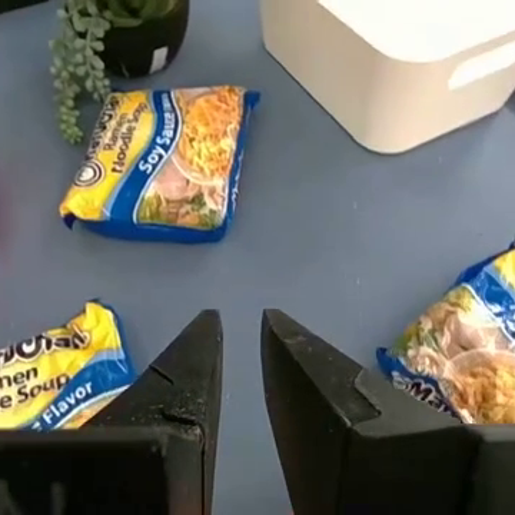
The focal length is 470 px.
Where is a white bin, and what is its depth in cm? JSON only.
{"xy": [411, 65], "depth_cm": 25.5}
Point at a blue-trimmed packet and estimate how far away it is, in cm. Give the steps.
Position in the image: (153, 192)
Edges: (90, 143), (238, 176)
Size in pixels = sqrt((238 - 90)^2 + (176 - 143)^2) = 152 px
True size ≈ 10.2 cm
Distance = focal length * true size / size in pixels = 470 * 10.2 / 152 = 31.5 cm
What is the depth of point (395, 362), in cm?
22.6
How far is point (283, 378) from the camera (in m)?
0.084
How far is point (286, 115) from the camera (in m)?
0.359
